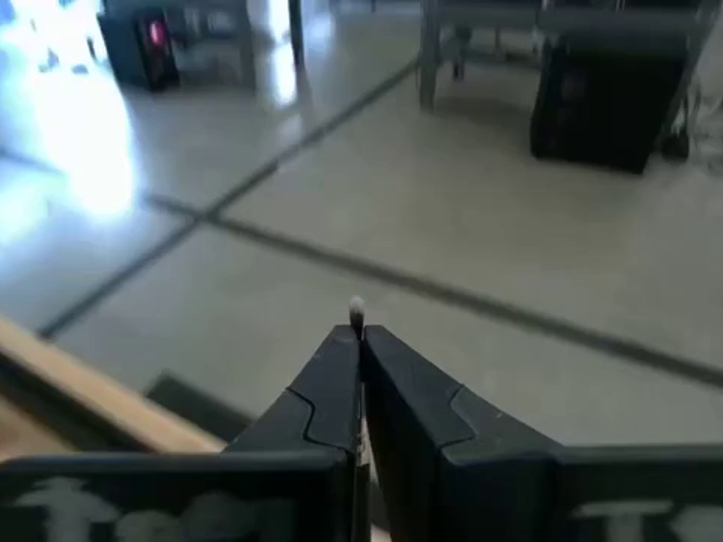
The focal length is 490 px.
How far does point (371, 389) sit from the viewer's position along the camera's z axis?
0.092 metres

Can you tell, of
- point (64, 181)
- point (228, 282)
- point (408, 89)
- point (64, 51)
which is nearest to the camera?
point (228, 282)

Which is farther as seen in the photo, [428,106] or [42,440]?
[428,106]

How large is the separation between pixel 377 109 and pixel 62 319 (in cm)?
194.3

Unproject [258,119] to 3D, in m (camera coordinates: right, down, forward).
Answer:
(-0.580, -0.847, 2.697)

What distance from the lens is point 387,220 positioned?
6.275ft

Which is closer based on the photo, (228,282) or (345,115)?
(228,282)

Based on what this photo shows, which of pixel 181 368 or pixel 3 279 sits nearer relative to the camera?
pixel 181 368

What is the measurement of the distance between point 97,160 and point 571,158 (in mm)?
2261

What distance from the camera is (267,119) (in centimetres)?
269.2

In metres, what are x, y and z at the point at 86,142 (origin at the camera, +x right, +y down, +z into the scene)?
(-1.494, -0.700, 2.532)

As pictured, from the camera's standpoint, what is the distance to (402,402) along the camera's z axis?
74mm

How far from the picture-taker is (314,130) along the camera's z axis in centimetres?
257.0

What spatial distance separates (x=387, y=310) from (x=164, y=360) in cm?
68.3

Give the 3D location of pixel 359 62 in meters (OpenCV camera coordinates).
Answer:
(-0.022, -1.449, 3.397)

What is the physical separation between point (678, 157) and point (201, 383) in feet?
7.205

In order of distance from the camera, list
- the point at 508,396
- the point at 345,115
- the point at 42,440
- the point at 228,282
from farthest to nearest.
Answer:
the point at 345,115, the point at 228,282, the point at 508,396, the point at 42,440

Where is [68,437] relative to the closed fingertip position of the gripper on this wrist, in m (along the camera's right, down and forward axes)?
(-0.161, 0.073, 0.145)

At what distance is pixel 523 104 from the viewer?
8.942 ft

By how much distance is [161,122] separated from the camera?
2699 mm

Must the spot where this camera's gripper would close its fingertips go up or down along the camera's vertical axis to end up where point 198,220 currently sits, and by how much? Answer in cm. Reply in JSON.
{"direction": "up", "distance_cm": 22.2}

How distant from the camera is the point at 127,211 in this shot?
6.560 feet

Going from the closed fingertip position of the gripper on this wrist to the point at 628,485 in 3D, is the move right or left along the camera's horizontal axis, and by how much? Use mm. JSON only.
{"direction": "right", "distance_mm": 18}

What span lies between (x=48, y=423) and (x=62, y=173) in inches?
96.37

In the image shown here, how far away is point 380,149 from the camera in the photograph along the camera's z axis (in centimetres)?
237.7

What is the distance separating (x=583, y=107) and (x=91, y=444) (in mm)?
2261

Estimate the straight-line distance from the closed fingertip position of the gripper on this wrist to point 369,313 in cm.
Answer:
142.5
